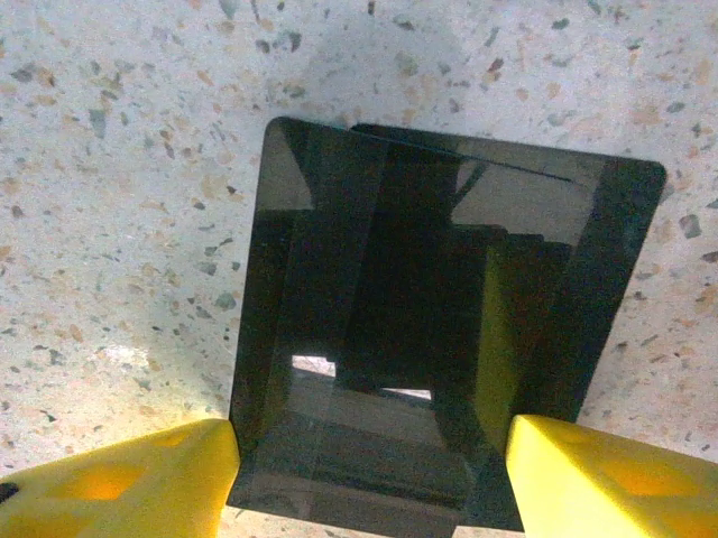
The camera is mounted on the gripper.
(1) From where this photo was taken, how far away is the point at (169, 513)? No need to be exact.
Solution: approximately 0.07 m
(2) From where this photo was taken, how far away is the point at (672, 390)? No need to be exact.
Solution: approximately 0.09 m
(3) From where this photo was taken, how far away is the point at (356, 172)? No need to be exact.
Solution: approximately 0.07 m
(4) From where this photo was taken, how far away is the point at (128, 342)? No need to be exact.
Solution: approximately 0.08 m
